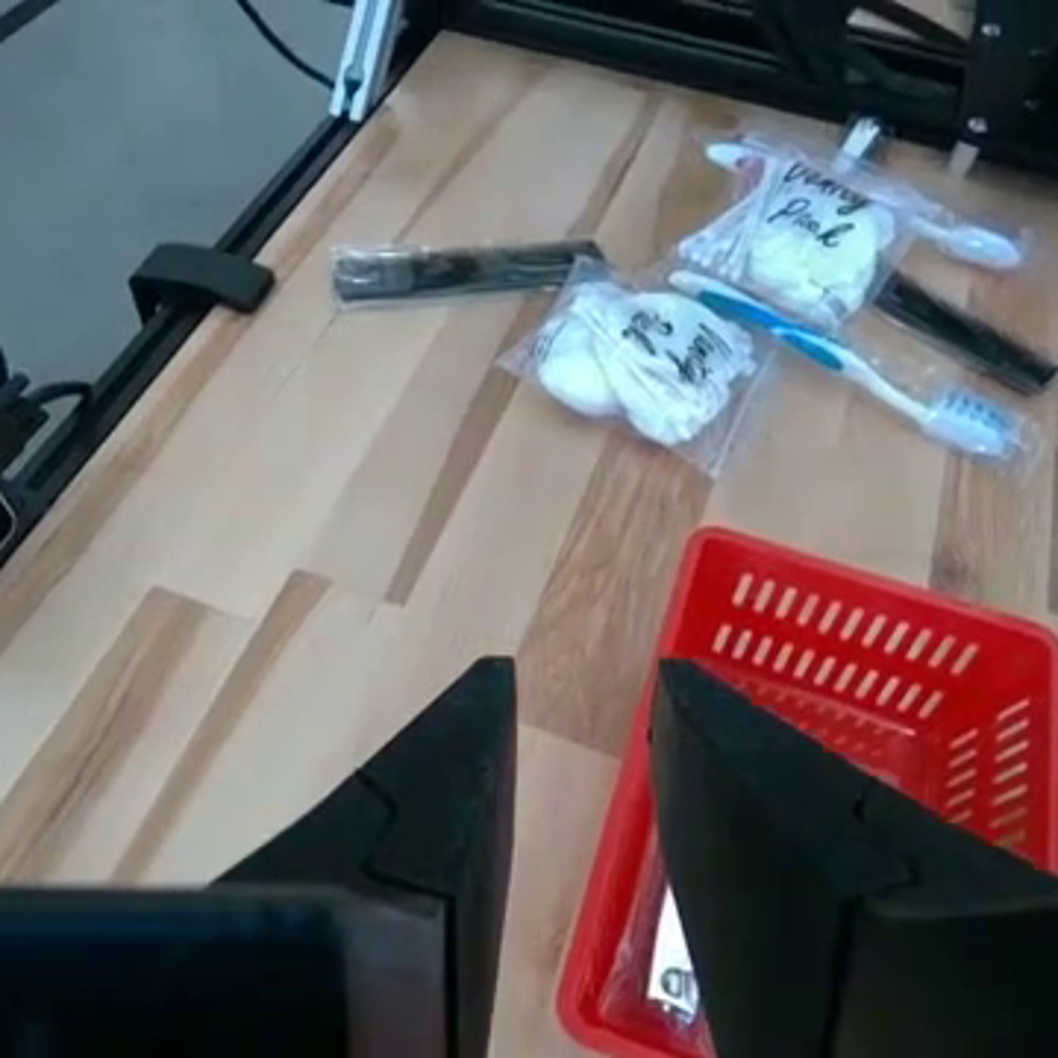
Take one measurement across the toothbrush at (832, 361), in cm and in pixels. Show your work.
Physical span ~ 14.6 cm
Edges: (703, 304), (1020, 445)
Span in pixels = sqrt((1020 - 703)**2 + (445 - 304)**2) = 347 px
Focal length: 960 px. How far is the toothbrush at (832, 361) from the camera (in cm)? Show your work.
Distance = focal length * physical span / span in pixels = 960 * 14.6 / 347 = 40.4 cm
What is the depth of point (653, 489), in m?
0.377
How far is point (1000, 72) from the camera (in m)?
0.507
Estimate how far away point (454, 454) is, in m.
0.383
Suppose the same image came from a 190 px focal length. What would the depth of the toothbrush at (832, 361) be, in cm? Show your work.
Distance = focal length * physical span / span in pixels = 190 * 14.6 / 347 = 8.0 cm
